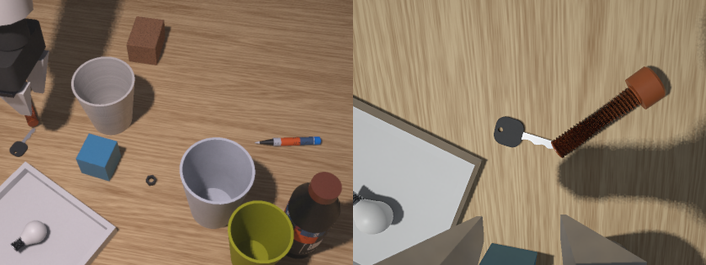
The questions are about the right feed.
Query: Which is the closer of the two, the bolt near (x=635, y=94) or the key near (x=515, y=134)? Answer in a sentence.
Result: The nearer one is the bolt.
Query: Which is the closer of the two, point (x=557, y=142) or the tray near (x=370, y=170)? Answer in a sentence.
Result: The nearer one is point (x=557, y=142).
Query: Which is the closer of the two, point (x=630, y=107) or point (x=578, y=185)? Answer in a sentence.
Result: The nearer one is point (x=630, y=107).
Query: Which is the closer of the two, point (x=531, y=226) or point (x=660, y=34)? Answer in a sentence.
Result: The nearer one is point (x=660, y=34).
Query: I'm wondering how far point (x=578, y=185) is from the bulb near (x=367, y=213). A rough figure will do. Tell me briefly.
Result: Estimated: 174 millimeters.
